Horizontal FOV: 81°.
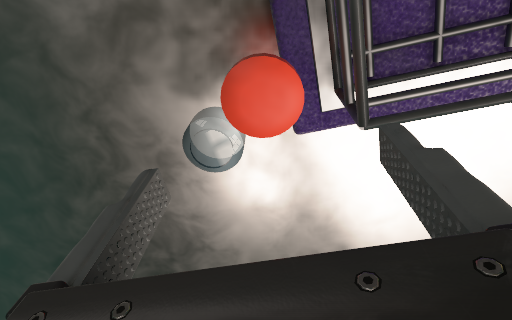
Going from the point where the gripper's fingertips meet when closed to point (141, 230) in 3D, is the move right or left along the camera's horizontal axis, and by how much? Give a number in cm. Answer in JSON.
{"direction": "left", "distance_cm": 5.5}

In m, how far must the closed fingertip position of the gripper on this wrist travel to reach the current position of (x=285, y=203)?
0.31

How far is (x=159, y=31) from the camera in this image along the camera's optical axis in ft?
1.12

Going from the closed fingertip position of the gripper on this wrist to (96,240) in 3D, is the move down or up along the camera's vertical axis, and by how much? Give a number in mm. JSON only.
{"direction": "down", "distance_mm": 27}

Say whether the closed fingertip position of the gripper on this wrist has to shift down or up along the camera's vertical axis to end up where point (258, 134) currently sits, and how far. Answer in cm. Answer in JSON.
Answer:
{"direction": "up", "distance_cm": 2.5}

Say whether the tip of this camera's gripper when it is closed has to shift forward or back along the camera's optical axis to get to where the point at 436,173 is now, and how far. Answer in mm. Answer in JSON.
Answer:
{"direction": "back", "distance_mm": 54}

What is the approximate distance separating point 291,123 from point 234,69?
65 mm

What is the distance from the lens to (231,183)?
1.438 feet

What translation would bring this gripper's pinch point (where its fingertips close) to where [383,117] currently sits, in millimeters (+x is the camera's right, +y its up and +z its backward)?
(101, 38, -96)

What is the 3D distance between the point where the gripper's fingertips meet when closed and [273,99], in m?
0.10

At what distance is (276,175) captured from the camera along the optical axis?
0.43 m

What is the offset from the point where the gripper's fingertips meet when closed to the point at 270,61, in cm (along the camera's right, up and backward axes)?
(0.6, 7.9, -7.9)

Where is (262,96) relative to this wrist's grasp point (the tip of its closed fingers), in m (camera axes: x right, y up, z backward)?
(0.000, 0.054, -0.088)

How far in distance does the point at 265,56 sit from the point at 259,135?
66mm

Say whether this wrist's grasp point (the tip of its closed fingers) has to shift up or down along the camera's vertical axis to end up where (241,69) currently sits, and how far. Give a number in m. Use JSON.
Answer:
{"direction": "up", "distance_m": 0.073}

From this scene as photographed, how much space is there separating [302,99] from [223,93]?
0.214 feet

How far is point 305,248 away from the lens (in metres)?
0.49

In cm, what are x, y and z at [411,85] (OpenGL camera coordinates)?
(17.8, 8.5, -34.2)

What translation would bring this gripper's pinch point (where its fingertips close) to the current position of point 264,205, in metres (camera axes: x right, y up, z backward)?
(0.008, -0.067, -0.302)

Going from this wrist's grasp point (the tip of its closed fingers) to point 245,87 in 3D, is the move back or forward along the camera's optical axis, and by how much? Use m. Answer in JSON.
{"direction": "forward", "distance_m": 0.085}
